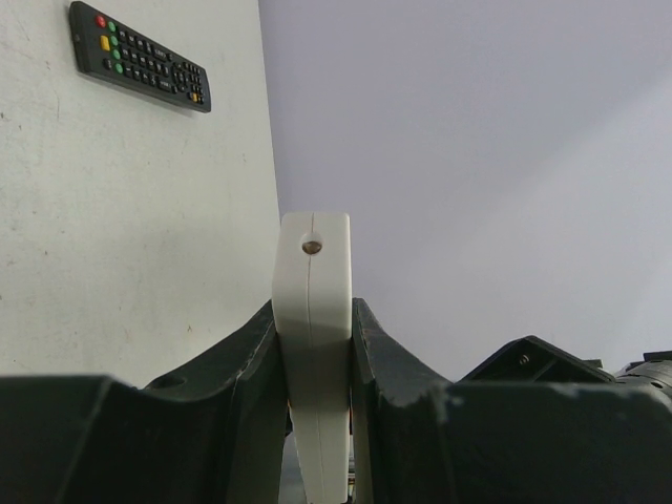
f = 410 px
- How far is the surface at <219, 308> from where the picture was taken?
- 496 mm
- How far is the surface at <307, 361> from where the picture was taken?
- 109 mm
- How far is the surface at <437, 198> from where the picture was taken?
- 803 mm
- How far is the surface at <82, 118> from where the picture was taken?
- 287 mm
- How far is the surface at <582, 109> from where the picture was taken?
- 754 mm
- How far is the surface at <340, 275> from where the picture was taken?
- 99 mm
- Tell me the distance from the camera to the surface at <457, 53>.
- 773 mm
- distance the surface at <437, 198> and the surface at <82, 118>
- 640 mm
